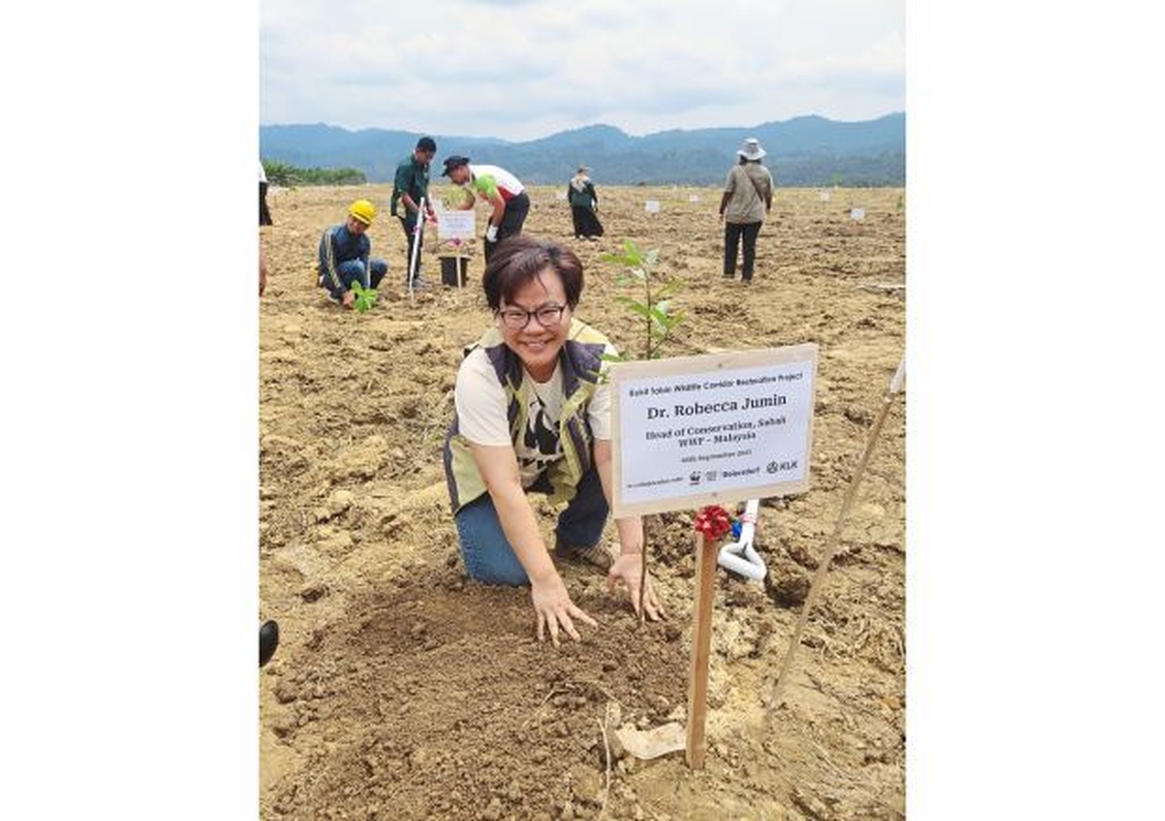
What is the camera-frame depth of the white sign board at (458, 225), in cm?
674.8
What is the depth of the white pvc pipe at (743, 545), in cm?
280.9
